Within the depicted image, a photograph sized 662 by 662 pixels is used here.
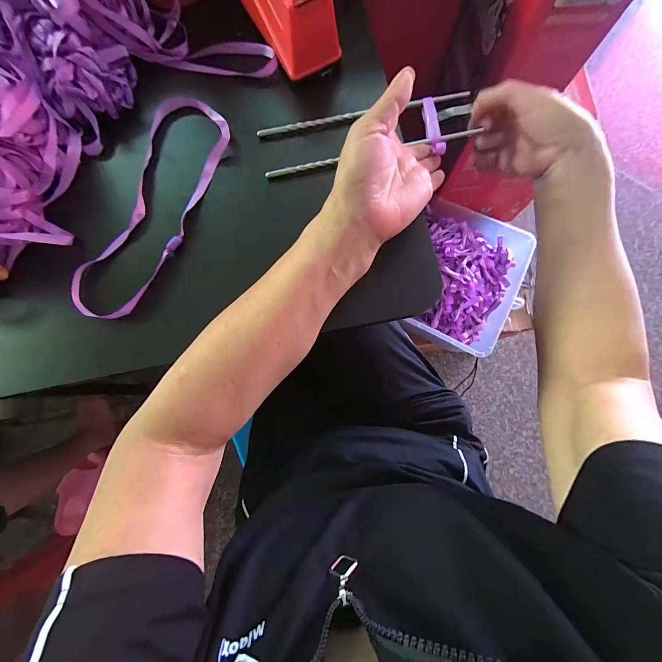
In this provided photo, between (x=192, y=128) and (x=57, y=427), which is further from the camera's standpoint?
(x=57, y=427)

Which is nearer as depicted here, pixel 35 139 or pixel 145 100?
pixel 35 139

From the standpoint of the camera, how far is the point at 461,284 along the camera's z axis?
64.4 cm

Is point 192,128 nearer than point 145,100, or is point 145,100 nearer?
point 192,128

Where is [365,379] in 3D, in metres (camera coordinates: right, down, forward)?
(0.051, 0.072, 0.456)

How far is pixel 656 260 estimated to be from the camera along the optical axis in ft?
3.524

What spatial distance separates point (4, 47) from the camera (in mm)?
310

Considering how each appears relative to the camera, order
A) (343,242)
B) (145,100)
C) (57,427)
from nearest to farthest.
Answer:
1. (343,242)
2. (145,100)
3. (57,427)

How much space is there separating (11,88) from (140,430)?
0.359 meters

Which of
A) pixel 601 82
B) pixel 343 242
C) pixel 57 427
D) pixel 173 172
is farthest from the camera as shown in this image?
pixel 601 82

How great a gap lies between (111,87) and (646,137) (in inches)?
71.45

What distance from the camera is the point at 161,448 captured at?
0.722 feet

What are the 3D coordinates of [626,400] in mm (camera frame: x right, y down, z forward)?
(234, 55, 244)

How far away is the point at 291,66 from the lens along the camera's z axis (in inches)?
12.55

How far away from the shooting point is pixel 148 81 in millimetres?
417

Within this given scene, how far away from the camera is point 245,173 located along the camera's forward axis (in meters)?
0.343

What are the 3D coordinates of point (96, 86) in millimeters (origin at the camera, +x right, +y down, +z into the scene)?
(-241, -251, 317)

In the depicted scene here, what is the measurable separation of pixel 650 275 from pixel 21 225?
1614mm

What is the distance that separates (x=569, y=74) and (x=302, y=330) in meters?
0.521

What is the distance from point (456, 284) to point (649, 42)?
1.703 meters

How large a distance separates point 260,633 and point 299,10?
488mm

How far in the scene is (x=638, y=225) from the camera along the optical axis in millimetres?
1075

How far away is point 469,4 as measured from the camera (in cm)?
49.1
